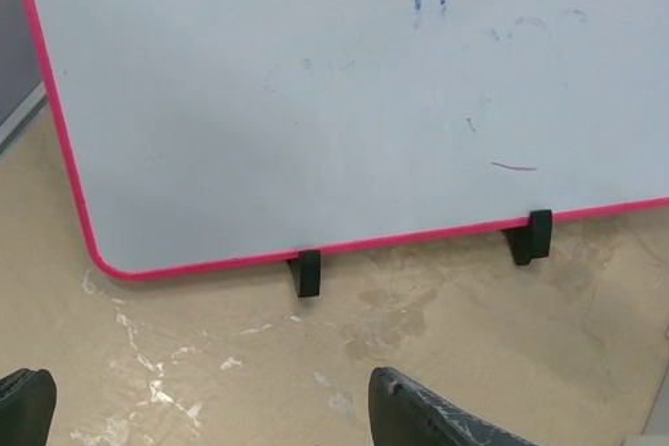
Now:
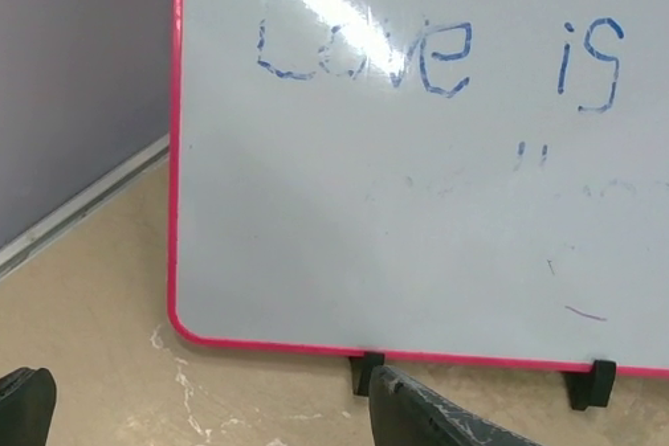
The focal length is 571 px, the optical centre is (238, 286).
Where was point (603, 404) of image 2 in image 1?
[545, 254]
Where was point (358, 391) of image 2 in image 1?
[302, 292]
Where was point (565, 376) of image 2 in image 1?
[505, 234]
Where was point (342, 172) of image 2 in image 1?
[234, 67]
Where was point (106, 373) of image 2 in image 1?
[44, 330]
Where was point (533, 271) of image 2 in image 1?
[454, 134]
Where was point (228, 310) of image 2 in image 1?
[151, 239]
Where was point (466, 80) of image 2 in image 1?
out of view
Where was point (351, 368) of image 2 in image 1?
[291, 271]
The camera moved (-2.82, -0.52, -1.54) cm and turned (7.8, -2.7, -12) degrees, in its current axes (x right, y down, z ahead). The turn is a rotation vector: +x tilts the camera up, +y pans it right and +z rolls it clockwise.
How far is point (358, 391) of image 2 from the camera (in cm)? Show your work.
Same point in image 1: (302, 292)
Lens distortion: small
Without the rotation = (302, 292) rotated by (-7.8, 2.7, 12) degrees = (319, 386)
Parallax in x = 319 - 358 = -39 px
Pixels from centre = 319 - 238 = 81 px
Depth = (focal length * move right - pixels from centre * move ahead) / parallax = (571 * (-2.82) - 81 * (-1.54)) / (-39) = (-1610.22 - (-124.74)) / (-39) = -1485.48 / (-39) = 38.1 cm
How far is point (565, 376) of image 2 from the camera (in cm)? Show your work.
Same point in image 1: (505, 234)
Lens distortion: small
Without the rotation = (505, 234) rotated by (-7.8, 2.7, 12) degrees = (536, 372)
Parallax in x = 536 - 565 = -29 px
Pixels from centre = 536 - 238 = 298 px
Depth = (focal length * move right - pixels from centre * move ahead) / parallax = (571 * (-2.82) - 298 * (-1.54)) / (-29) = (-1610.22 - (-458.92)) / (-29) = -1151.3 / (-29) = 39.7 cm
